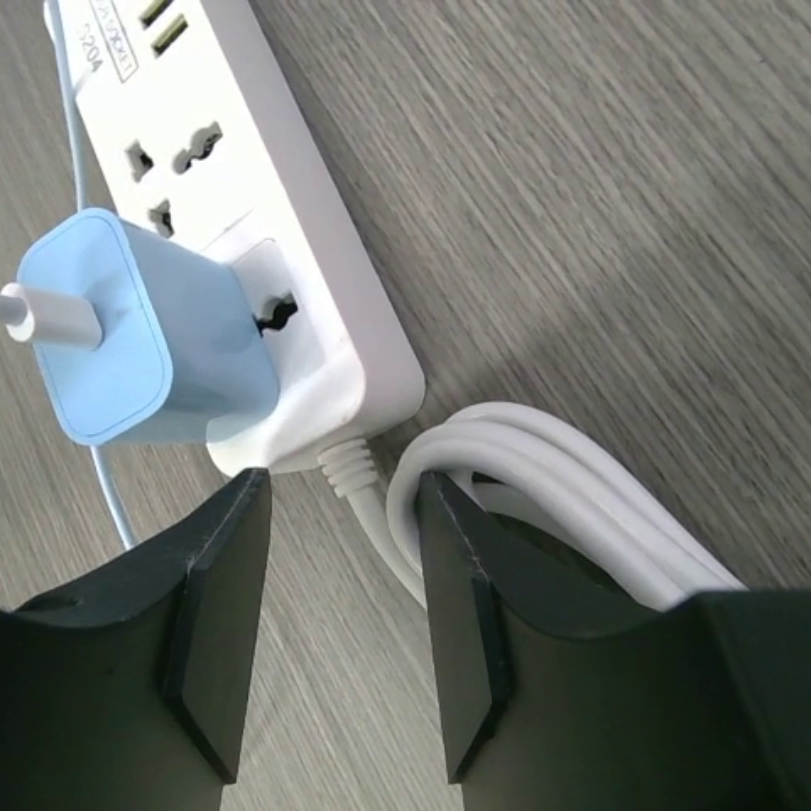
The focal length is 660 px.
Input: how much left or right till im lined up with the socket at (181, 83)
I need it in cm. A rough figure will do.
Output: 4 left
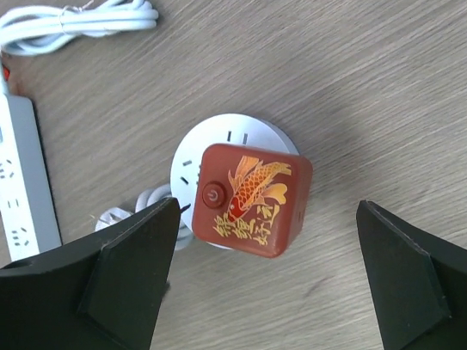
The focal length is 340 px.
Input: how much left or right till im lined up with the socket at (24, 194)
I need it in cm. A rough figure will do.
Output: 24 left
